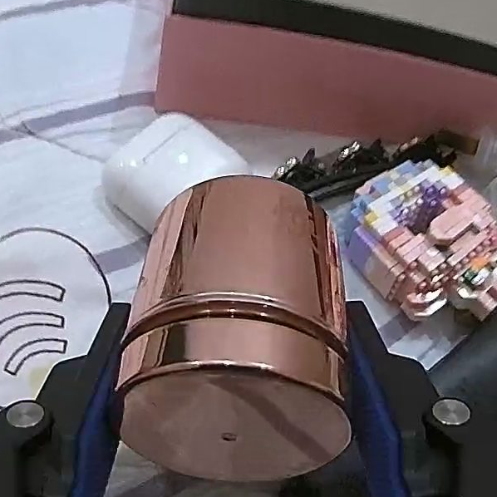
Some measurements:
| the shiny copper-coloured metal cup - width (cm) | 4 |
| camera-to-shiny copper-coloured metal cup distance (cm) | 8 |
